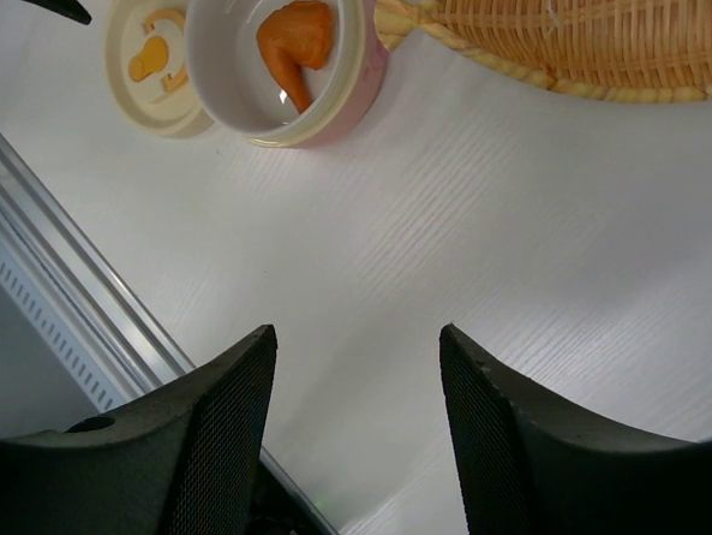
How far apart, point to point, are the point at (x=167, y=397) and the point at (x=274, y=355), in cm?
approx. 5.7 centimetres
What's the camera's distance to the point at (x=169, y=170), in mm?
approx. 378 millimetres
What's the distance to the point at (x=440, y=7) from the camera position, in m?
approx. 0.229 metres
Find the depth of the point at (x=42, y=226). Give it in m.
approx. 0.457 metres
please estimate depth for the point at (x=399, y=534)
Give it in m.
approx. 0.336 metres
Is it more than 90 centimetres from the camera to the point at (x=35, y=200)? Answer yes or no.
no
